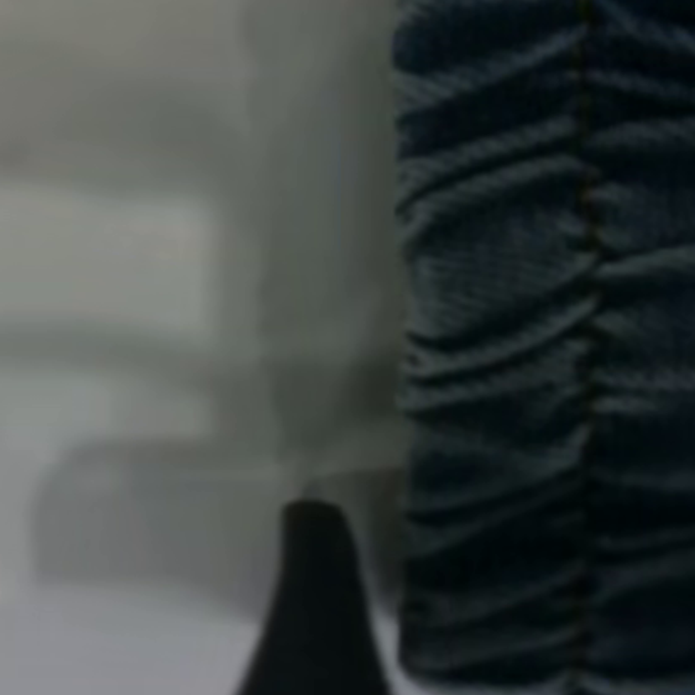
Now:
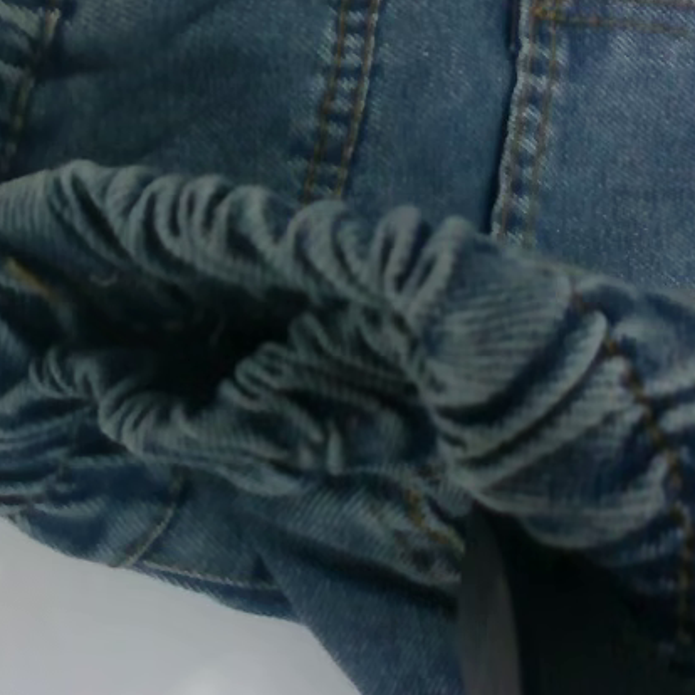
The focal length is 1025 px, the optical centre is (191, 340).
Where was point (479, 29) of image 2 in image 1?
out of view
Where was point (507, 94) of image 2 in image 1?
out of view
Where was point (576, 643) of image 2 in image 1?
on the gripper
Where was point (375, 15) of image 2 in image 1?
out of view
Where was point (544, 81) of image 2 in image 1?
out of view
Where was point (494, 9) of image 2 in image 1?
out of view
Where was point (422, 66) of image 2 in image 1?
out of view
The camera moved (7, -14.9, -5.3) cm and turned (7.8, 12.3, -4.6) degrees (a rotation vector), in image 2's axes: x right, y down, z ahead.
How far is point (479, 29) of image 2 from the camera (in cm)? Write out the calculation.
Same point in image 1: out of view, so can't triangulate
Depth by eye: about 16.6 cm
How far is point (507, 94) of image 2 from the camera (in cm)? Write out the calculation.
Same point in image 1: out of view, so can't triangulate
Depth by eye: about 16.6 cm
